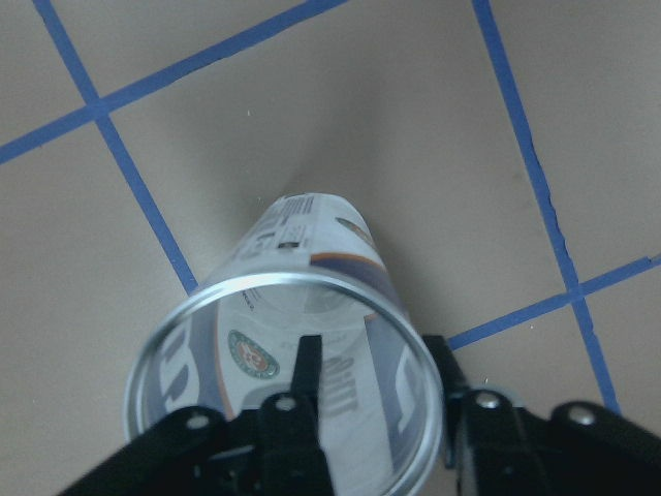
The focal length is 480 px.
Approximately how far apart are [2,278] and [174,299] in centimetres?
11.4

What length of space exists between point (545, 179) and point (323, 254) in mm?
218

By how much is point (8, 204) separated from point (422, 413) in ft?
0.984

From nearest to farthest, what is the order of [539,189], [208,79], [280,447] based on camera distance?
[280,447] → [208,79] → [539,189]

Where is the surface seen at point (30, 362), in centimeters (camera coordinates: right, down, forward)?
(-21.4, 8.0, 33.3)

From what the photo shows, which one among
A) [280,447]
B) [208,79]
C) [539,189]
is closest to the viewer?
[280,447]

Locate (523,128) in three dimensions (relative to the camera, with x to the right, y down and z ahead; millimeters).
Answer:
(118, -76, 310)

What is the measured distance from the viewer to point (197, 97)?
0.986 ft

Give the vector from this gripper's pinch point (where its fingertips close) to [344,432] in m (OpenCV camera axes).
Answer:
(-0.010, 0.025, 0.005)

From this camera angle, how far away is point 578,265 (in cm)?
33.0

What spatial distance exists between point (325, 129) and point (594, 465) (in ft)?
0.817

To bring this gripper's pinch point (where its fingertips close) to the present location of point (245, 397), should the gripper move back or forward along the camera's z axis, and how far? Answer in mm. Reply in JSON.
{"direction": "forward", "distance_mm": 24}

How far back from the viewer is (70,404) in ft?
1.119

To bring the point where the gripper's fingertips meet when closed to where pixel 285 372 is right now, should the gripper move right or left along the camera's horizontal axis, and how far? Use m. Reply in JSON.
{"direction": "left", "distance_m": 0.034}

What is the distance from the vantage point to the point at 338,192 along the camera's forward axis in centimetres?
31.5

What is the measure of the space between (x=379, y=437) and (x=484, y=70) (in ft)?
0.778

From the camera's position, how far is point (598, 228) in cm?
32.5

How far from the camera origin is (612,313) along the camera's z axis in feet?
1.111

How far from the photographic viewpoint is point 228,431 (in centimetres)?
10.9

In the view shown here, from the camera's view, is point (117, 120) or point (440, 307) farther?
point (440, 307)

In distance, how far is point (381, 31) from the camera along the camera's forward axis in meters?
0.295

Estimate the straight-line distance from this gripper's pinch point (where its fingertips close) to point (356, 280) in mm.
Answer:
34

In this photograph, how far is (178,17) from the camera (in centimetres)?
29.1

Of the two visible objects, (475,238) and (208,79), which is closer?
(208,79)

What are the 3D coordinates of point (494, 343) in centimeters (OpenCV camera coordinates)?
(11.0, 6.9, 34.1)

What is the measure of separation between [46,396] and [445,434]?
320 millimetres

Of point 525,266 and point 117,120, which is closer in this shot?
point 117,120
